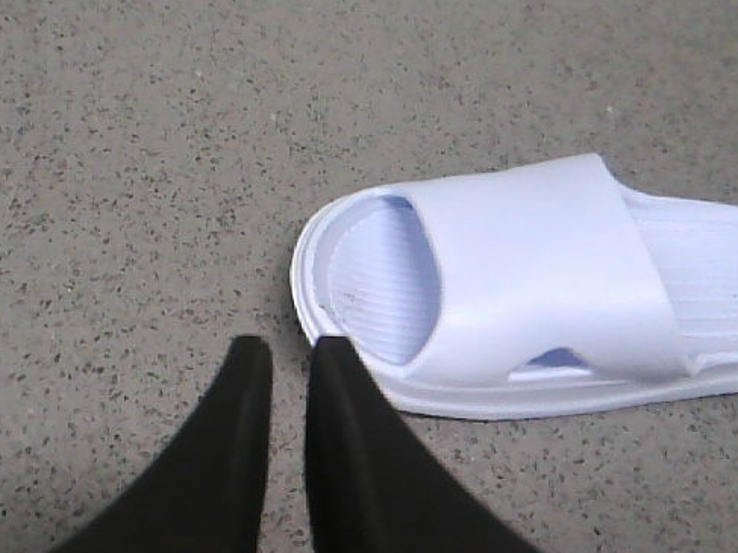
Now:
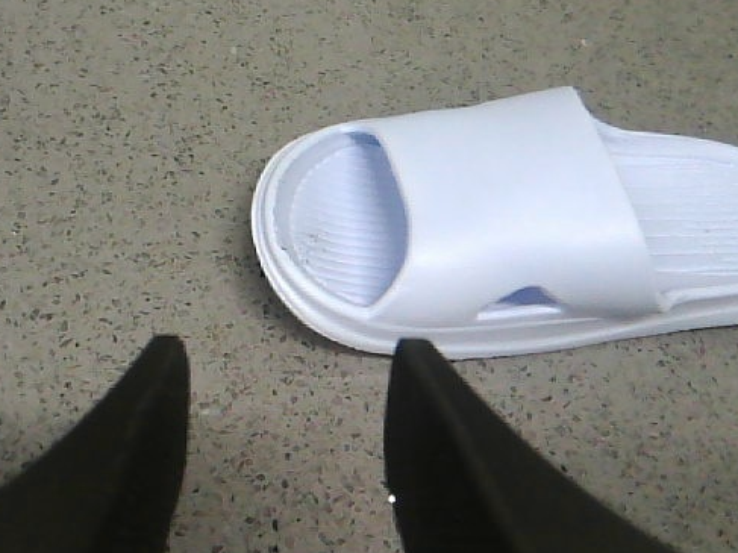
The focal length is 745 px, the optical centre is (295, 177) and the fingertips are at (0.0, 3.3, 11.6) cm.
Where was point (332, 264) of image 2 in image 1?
[368, 323]
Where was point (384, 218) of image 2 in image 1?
[417, 279]
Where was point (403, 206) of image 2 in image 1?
[436, 268]
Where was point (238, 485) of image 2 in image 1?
[278, 540]
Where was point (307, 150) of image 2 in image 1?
[343, 212]
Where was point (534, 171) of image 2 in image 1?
[561, 235]
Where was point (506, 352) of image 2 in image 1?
[539, 413]
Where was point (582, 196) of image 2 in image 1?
[609, 259]
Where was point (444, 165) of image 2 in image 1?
[475, 228]
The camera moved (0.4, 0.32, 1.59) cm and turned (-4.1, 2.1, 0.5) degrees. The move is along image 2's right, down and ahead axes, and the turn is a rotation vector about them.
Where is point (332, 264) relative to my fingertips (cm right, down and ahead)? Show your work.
Same point in image 1: (368, 323)
Lens distortion: small
With the camera's turn undone = (368, 323) rotated by (4.1, -2.1, -0.5) degrees = (341, 267)
Shift in x = 341 - 332 = 9 px, too small to triangulate
Depth ≈ 25.4 cm
Right of the camera = (x - centre x) × depth / focal length = (332 - 295) × 25.4 / 745 = 1.3 cm
Down from the camera = (y - centre y) × depth / focal length = (264 - 177) × 25.4 / 745 = 3.0 cm
From the fingertips = (right, down, depth) - fingertips = (1.3, 3.0, 25.4) - (0.0, 3.3, 11.6) = (1.3, -0.3, 13.8) cm
If I closed now, would that point be between the fingertips? no
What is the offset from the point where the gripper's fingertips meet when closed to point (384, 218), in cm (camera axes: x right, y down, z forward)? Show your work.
Same point in image 1: (417, 279)
Lens distortion: small
With the camera's turn undone = (417, 279) rotated by (4.1, -2.1, -0.5) degrees = (389, 224)
Shift in y = 224 - 218 = 6 px, too small to triangulate
Depth ≈ 26.5 cm
Right of the camera = (x - centre x) × depth / focal length = (384 - 295) × 26.5 / 745 = 3.2 cm
Down from the camera = (y - centre y) × depth / focal length = (218 - 177) × 26.5 / 745 = 1.5 cm
From the fingertips = (right, down, depth) - fingertips = (3.2, 1.5, 26.5) - (0.0, 3.3, 11.6) = (3.2, -1.8, 14.9) cm
If I closed now, would that point be between the fingertips? no
